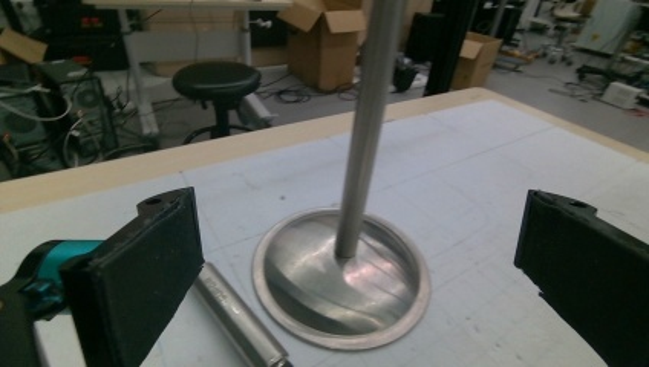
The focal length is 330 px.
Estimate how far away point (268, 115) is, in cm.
176.5
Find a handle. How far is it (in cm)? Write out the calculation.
Position in the image: (238, 314)
Endpoints: (225, 334), (251, 311)
Span in pixels = sqrt((251 - 225)^2 + (334 - 311)^2) = 35 px
Actual span ≈ 2.2 cm
Distance from the camera = focal length * actual span / span in pixels = 330 * 2.2 / 35 = 20.7 cm
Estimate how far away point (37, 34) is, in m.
2.02
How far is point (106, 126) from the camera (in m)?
1.40
